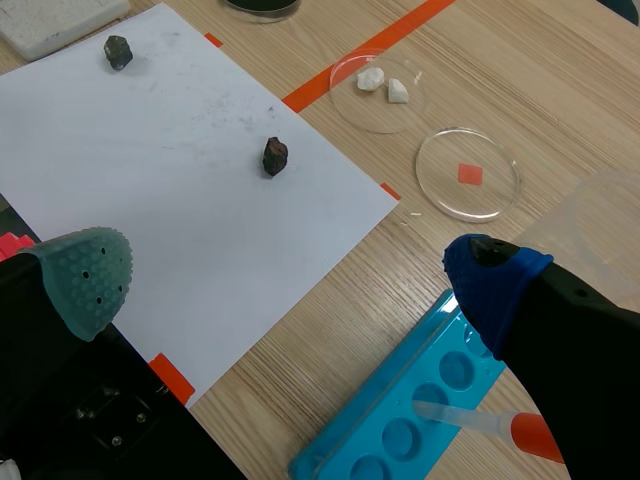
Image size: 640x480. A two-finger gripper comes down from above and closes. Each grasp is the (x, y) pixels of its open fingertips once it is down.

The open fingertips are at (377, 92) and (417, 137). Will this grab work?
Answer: No

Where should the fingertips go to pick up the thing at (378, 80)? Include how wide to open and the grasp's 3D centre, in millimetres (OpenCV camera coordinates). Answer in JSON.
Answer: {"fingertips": [[356, 70], [382, 100]], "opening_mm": 41, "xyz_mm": [40, -140, 358]}

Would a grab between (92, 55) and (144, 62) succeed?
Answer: Yes

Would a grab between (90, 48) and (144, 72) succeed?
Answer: Yes

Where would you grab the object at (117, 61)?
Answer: [[96, 65], [145, 51]]

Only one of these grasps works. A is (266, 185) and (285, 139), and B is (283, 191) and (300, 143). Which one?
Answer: A

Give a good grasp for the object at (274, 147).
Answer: [[252, 154], [298, 169]]

